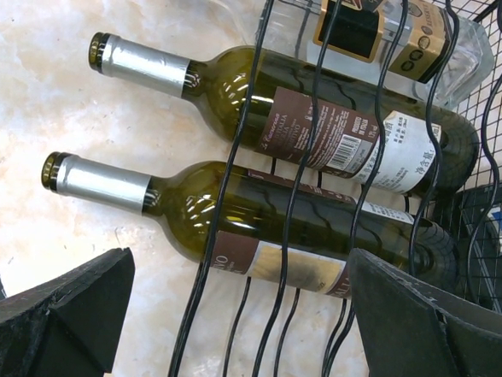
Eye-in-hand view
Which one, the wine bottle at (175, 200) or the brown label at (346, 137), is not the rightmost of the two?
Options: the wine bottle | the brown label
the wine bottle
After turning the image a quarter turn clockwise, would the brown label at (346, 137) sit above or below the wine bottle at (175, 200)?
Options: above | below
below
